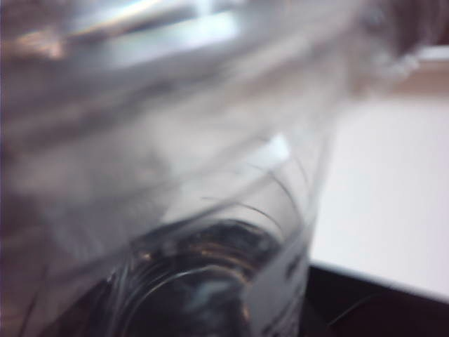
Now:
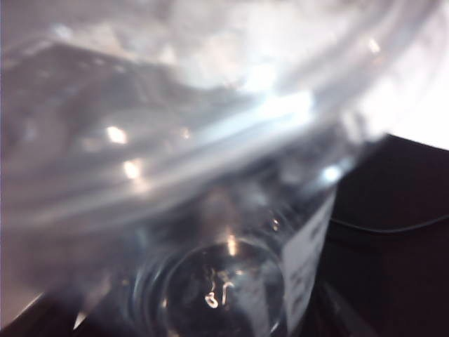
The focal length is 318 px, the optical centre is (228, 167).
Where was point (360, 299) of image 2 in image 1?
out of view
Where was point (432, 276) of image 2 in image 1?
out of view
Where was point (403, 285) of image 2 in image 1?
out of view
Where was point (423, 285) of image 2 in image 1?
out of view
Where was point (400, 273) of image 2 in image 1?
out of view
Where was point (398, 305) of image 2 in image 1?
out of view
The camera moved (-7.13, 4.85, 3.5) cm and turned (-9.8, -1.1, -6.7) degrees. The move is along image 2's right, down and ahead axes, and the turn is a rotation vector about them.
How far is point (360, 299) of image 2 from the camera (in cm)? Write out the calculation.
Match in image 1: out of view, so can't triangulate
Depth by eye ~ 12.5 cm
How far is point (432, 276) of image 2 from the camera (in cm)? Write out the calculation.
Match in image 1: out of view, so can't triangulate
Depth by eye ~ 12.7 cm
